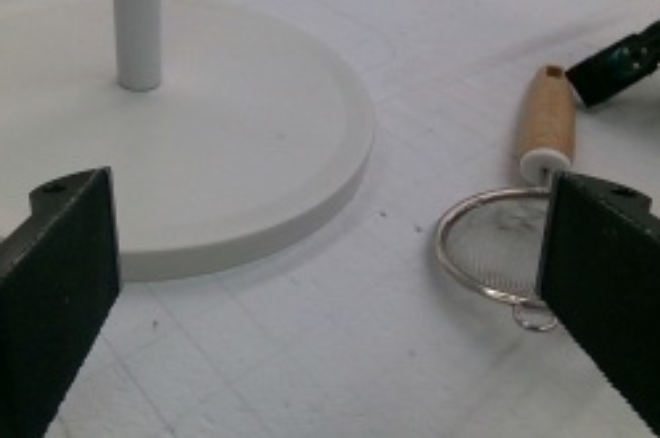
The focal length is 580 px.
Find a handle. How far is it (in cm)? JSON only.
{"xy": [545, 149], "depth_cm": 24.6}
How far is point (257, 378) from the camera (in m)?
0.158
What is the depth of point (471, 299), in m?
0.193
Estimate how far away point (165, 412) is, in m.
0.147
